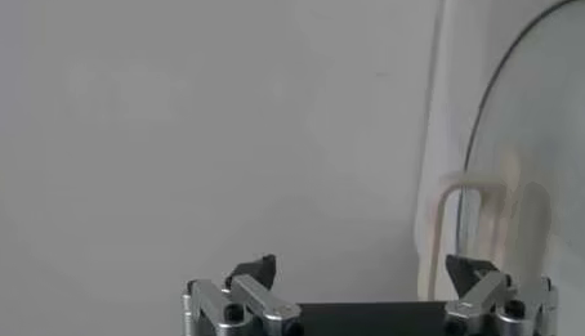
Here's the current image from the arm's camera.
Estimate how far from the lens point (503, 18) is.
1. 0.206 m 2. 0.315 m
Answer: 2
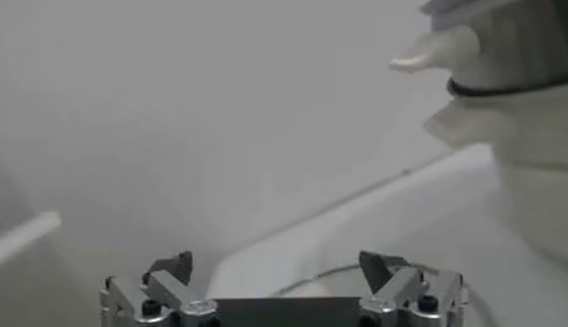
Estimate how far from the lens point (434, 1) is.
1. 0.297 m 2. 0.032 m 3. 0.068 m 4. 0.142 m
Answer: 1
